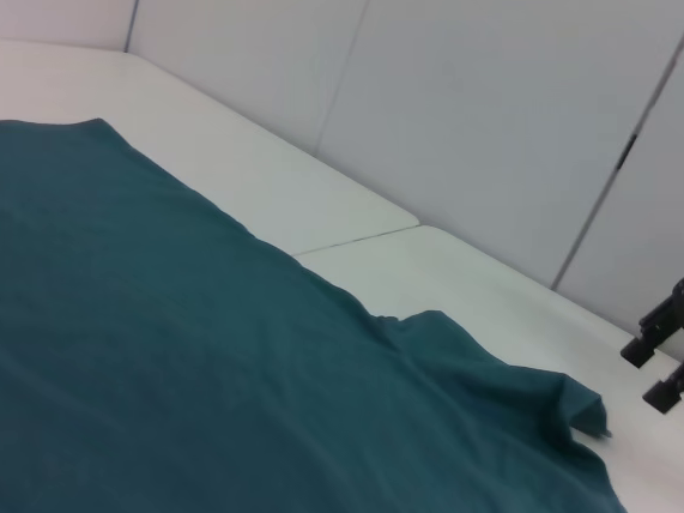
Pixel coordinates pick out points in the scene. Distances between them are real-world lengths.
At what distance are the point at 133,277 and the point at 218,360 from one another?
11.1 cm

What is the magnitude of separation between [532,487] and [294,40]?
72.3 cm

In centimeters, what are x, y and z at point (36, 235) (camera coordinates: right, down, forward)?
(-23.5, -1.6, 56.6)

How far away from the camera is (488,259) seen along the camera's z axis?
2.957ft

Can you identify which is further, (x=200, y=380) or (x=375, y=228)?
(x=375, y=228)

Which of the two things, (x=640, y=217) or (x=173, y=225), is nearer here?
(x=173, y=225)

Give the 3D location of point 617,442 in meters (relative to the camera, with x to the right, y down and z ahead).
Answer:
(0.223, 0.151, 0.598)

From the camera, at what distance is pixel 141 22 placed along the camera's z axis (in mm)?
1144

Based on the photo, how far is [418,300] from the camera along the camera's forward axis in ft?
2.341

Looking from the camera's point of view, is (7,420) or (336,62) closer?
(7,420)

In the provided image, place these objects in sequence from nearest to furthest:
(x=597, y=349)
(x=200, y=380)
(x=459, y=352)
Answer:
(x=200, y=380) < (x=459, y=352) < (x=597, y=349)

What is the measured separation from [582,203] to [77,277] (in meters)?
0.569

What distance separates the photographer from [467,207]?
3.033 ft

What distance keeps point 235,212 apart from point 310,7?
38.8cm

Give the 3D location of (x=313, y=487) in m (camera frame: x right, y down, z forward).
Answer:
(-0.016, 0.132, 0.419)

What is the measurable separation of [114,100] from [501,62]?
0.483 metres

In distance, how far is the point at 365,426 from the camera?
49.0 centimetres

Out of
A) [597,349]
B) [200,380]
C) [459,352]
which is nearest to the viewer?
[200,380]

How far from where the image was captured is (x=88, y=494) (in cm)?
35.8

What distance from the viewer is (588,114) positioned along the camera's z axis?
0.826 m

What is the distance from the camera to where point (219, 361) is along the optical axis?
0.499 meters

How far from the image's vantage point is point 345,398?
1.677 ft

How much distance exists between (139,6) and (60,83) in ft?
0.938
